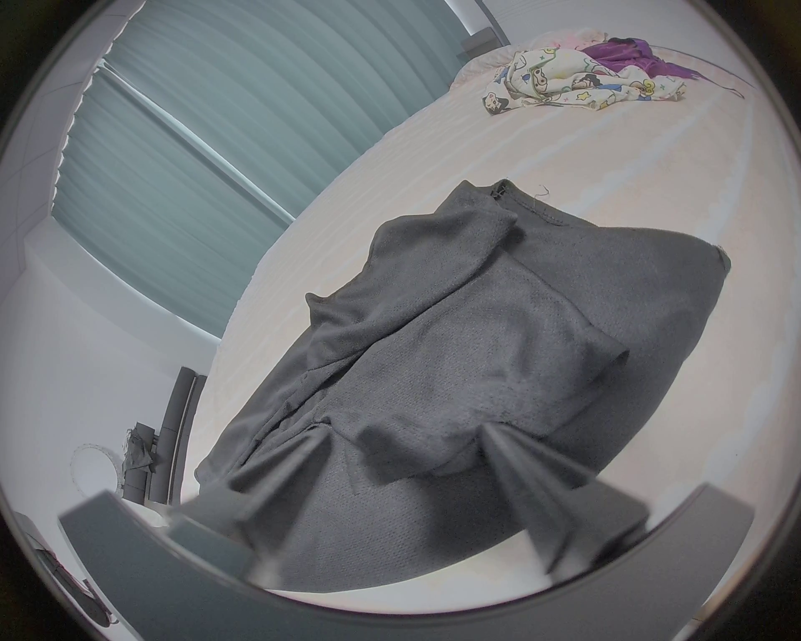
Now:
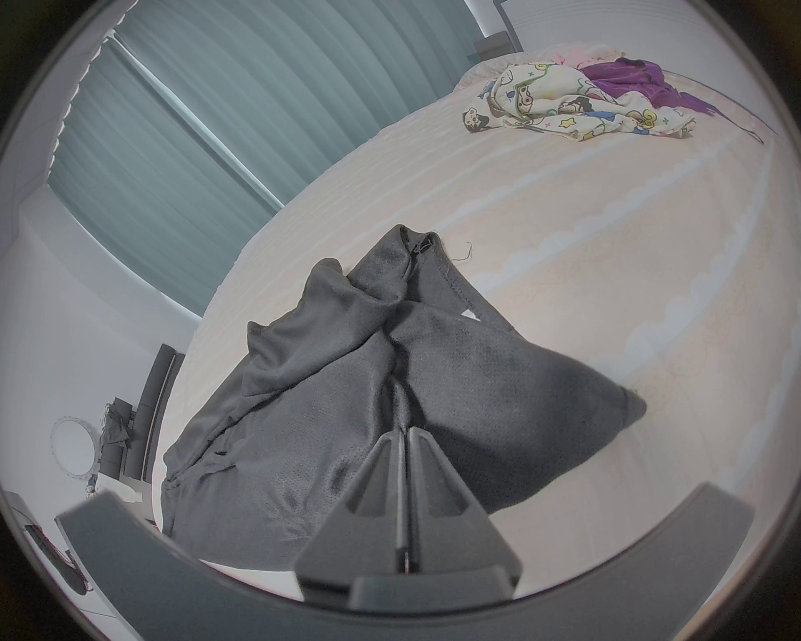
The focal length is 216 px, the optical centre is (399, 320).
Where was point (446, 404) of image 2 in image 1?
[592, 295]
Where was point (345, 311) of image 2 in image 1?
[450, 242]
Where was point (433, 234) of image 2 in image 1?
[506, 181]
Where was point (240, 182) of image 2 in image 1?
[249, 199]
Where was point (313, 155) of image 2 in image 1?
[318, 166]
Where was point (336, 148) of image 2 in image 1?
[341, 158]
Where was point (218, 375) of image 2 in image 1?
[258, 373]
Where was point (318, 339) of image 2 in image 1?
[418, 278]
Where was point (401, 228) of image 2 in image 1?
[467, 183]
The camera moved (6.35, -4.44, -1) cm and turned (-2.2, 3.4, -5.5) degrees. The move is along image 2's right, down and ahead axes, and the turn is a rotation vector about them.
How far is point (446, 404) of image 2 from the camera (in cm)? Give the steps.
Match in image 1: (592, 295)
Lens distortion: too large to triangulate
Depth by eye: about 9.3 cm
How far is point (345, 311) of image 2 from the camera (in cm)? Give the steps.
Match in image 1: (450, 242)
Lens distortion: small
Corrected for the turn = (450, 242) rotated by (2.2, -3.4, 5.5) degrees = (445, 238)
Shift in x = 445 - 345 = 100 px
Pixels from centre = 445 - 399 = 46 px
Depth = (focal length * move right - pixels from centre * move ahead) / shift = (216 * 6.35 - 46 * (-1)) / 100 = (1371.6 - (-46)) / 100 = 1417.6 / 100 = 14.2 cm
